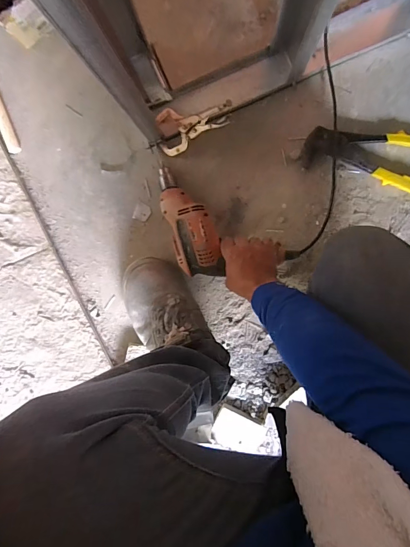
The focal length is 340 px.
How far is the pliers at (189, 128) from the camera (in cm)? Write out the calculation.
Edges: (156, 117), (232, 107)
Physical span across the line of sight: about 13.7 cm
Span in pixels = sqrt((232 - 156)^2 + (117 - 107)^2) = 77 px
Distance from the camera = focal length * physical span / span in pixels = 340 * 13.7 / 77 = 60.5 cm
